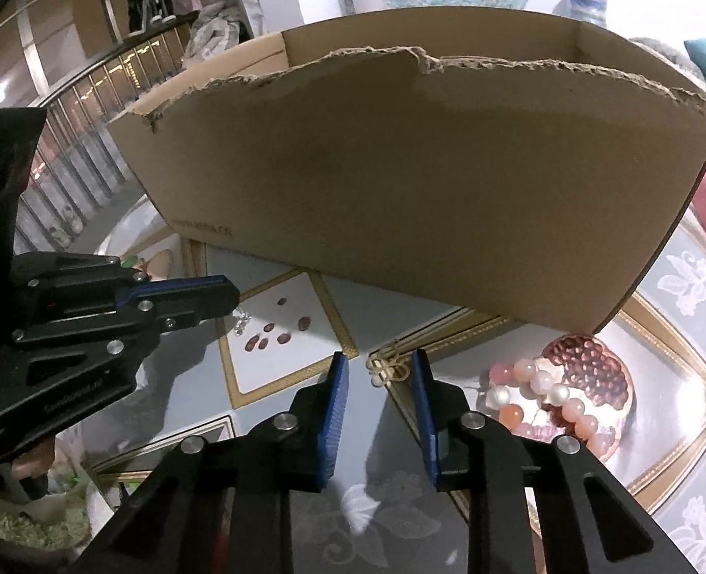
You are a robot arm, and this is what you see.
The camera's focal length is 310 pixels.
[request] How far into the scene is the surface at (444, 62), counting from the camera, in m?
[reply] 0.060
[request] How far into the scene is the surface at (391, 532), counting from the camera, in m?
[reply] 0.088
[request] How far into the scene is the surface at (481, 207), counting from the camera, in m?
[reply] 0.092
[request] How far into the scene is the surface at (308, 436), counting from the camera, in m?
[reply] 0.076
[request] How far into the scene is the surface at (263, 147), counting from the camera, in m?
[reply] 0.108
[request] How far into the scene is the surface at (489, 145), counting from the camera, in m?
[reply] 0.073
